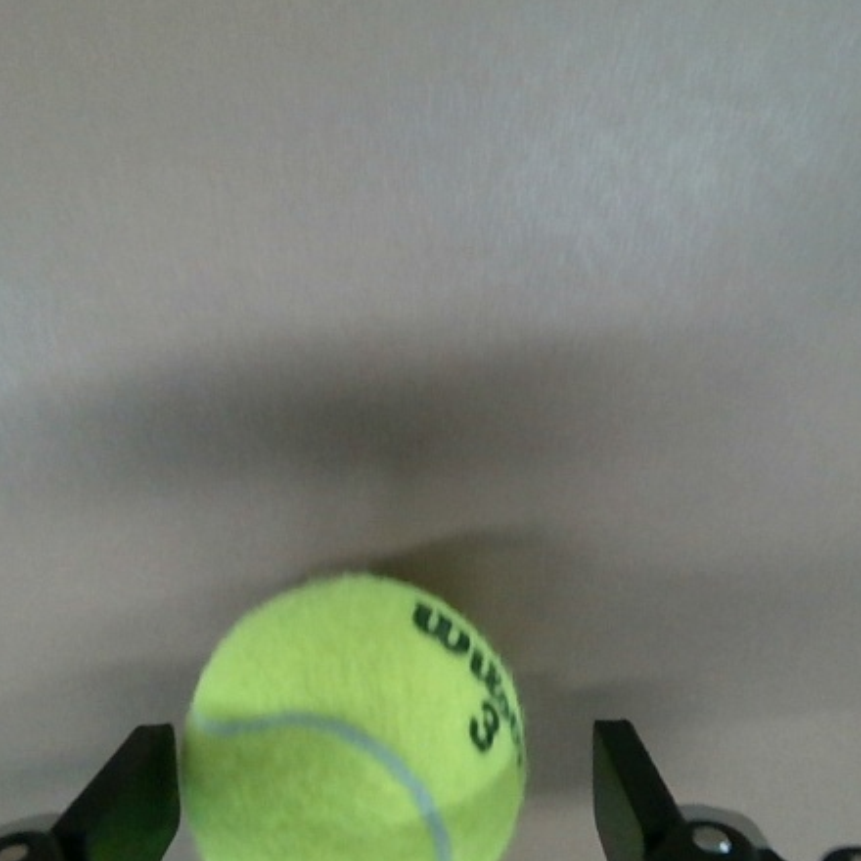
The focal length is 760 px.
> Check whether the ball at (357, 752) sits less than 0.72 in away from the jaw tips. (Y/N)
N
